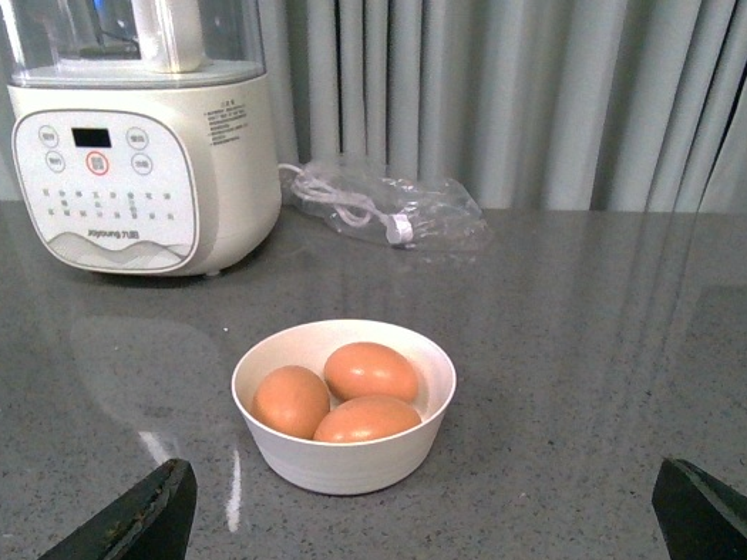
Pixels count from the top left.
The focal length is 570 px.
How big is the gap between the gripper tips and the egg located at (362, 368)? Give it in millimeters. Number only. 223
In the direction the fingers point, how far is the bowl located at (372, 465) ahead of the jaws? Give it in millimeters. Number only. 128
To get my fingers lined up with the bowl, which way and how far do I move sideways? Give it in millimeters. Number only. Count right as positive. -7
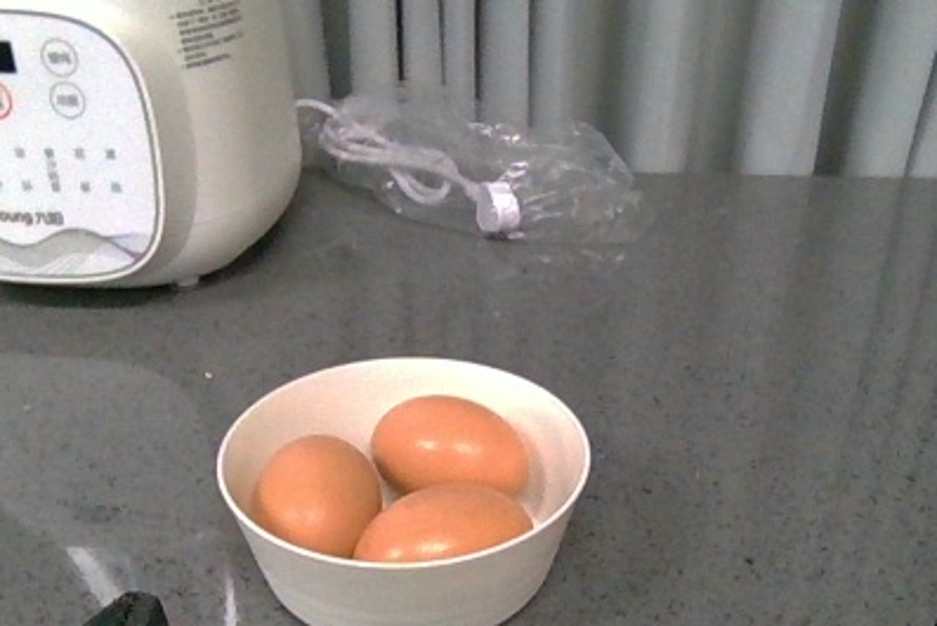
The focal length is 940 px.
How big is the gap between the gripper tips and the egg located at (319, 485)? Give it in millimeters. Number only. 199
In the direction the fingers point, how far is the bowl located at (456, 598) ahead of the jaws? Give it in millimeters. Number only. 130
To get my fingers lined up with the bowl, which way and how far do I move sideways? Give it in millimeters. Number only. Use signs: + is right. -8
